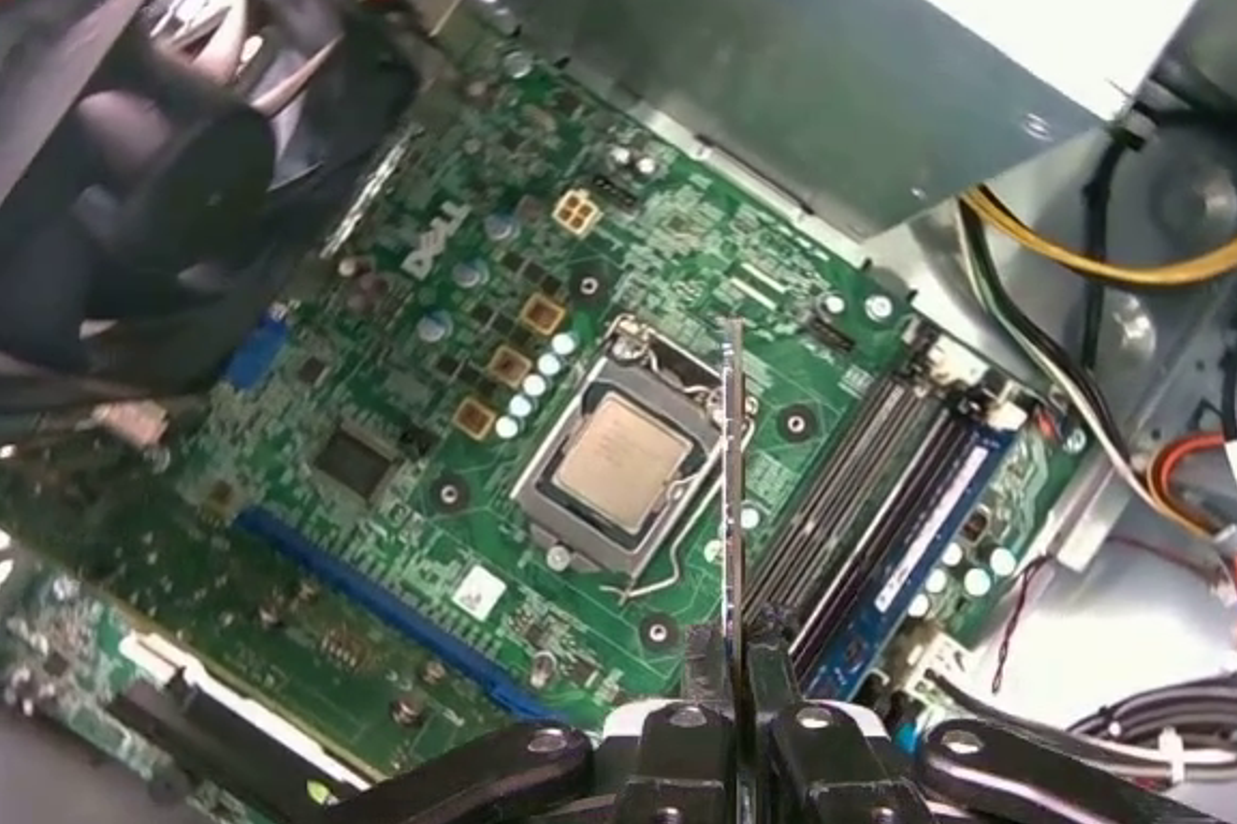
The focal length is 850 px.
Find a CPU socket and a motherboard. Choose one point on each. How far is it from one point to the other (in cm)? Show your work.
CPU socket: at (626, 460), depth: about 25.0 cm
Motherboard: at (430, 528), depth: about 25.5 cm
Offset in the image plane: about 6.3 cm
Depth offset = 25.5 - 25.0 = 0.5 cm
Distance = sqrt(offset in the image plane^2 + depth offset^2) = sqrt(6.3^2 + 0.5^2) = 6.3 cm
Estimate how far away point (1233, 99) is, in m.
0.26
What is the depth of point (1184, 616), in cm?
27.5
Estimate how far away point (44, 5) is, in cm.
11.2
